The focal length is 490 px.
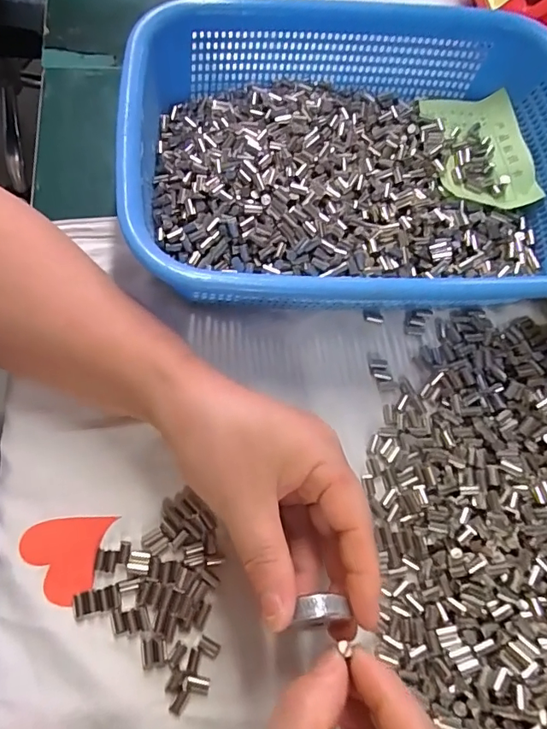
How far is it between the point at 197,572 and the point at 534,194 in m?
0.318

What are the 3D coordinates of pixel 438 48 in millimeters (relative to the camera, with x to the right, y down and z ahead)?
(112, -221, 336)

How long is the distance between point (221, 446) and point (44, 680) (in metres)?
0.144

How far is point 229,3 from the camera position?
29.1 cm

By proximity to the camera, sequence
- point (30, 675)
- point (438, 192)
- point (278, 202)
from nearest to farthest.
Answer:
1. point (30, 675)
2. point (278, 202)
3. point (438, 192)

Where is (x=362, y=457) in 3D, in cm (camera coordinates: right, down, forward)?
(4.9, 5.2, 29.9)

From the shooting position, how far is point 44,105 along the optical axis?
0.336m

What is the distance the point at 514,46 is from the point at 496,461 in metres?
0.269

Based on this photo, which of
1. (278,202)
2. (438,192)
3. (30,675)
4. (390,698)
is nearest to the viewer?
(390,698)

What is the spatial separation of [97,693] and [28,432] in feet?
0.430

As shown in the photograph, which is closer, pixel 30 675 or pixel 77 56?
pixel 30 675

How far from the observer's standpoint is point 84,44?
0.352m

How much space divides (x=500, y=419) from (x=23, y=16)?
0.855m

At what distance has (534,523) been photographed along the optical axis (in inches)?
11.40

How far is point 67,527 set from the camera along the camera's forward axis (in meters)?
0.256

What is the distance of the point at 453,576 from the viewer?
0.928ft

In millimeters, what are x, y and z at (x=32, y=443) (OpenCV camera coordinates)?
(-137, 43, 265)

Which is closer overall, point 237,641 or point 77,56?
point 237,641

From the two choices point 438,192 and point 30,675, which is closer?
point 30,675

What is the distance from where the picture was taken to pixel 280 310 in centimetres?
31.3

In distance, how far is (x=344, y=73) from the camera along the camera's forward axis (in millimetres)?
346

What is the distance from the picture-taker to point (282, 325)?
310 millimetres

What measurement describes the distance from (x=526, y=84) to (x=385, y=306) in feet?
0.619
